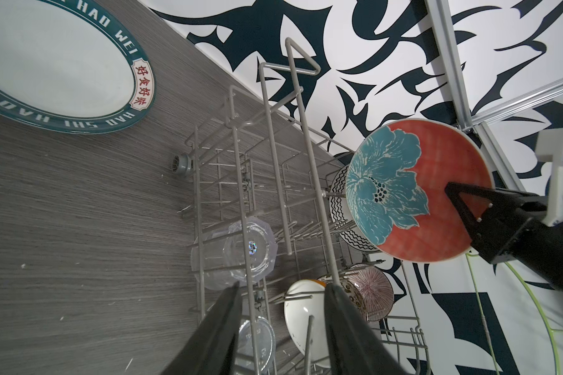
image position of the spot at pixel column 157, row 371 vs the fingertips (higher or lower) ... lower
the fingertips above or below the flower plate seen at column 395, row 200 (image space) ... below
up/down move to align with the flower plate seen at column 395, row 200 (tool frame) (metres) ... 0.11 down
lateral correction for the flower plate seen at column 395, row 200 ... right
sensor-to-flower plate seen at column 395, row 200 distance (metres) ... 0.38
